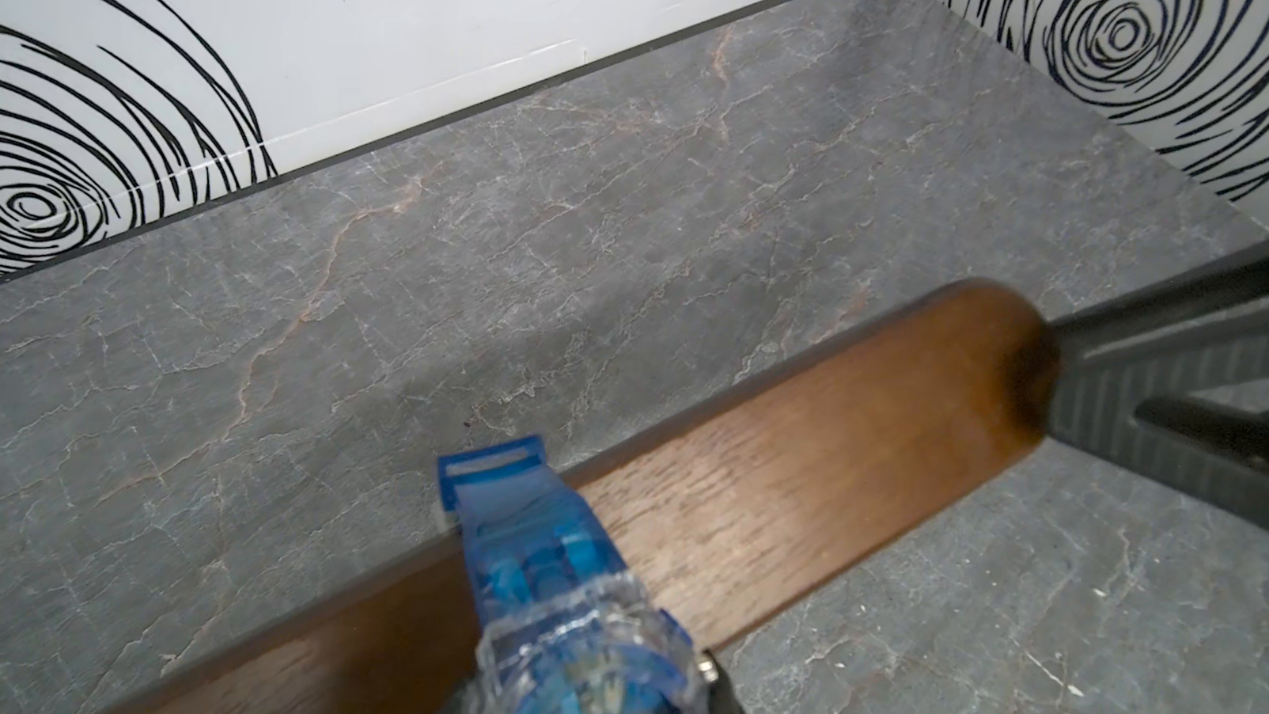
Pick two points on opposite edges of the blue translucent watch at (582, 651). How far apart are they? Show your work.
Real size ≈ 3.1 cm
Opposite edges: (477, 658), (691, 644)
Size in the image = √((691 − 477)² + (658 − 644)²) = 214 px
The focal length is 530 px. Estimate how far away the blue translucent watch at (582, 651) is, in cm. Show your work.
Distance from the camera = focal length × real size / size in the image = 530 × 3.1 / 214 = 7.7 cm
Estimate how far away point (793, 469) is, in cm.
12.0
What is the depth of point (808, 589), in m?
0.116
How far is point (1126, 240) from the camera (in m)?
0.355
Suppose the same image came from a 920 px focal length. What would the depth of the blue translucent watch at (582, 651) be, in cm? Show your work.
Distance from the camera = focal length × real size / size in the image = 920 × 3.1 / 214 = 13.3 cm
